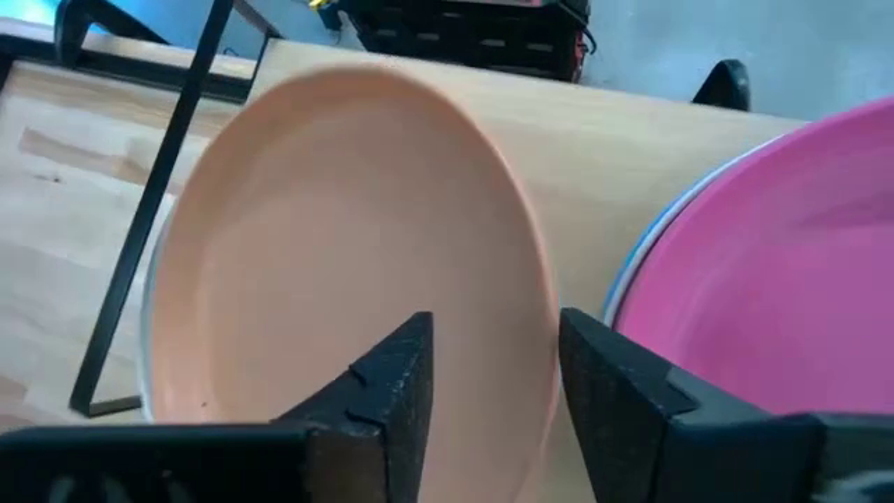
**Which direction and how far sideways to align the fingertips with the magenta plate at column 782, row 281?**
right: 10.2 cm

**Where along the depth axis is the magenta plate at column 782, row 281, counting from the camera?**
15.4 cm

